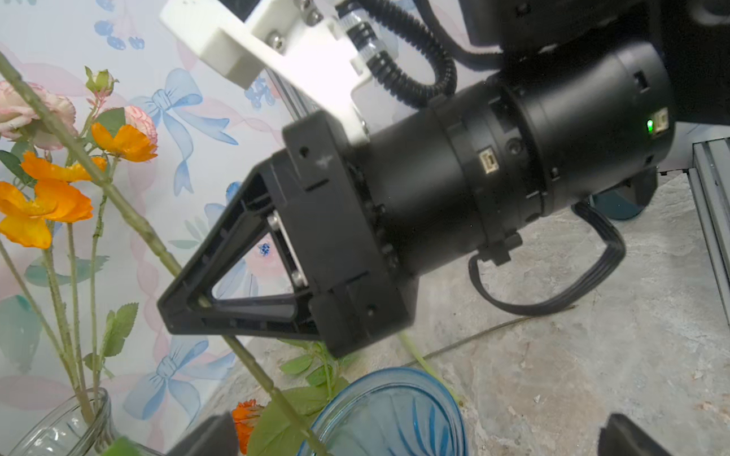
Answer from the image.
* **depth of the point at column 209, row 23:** 14.0 cm.
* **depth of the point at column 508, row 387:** 41.5 cm.
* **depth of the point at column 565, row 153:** 11.6 cm.
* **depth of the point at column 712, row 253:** 39.8 cm.
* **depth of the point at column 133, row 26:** 64.6 cm.
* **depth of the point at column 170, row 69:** 68.5 cm.
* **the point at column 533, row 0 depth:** 10.0 cm.
